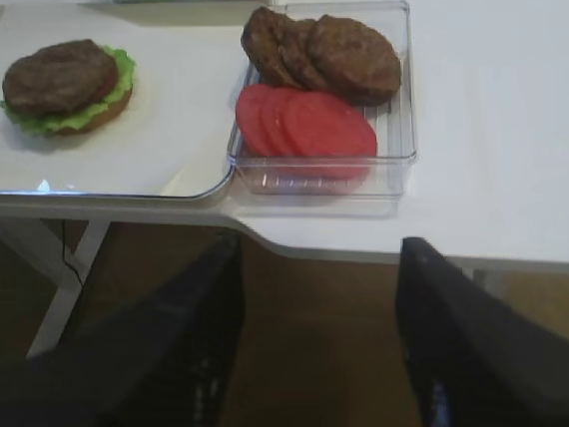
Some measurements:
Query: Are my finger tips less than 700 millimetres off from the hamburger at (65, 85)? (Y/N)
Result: Y
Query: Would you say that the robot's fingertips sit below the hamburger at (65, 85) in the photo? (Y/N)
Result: Y
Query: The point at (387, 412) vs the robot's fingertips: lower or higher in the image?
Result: lower
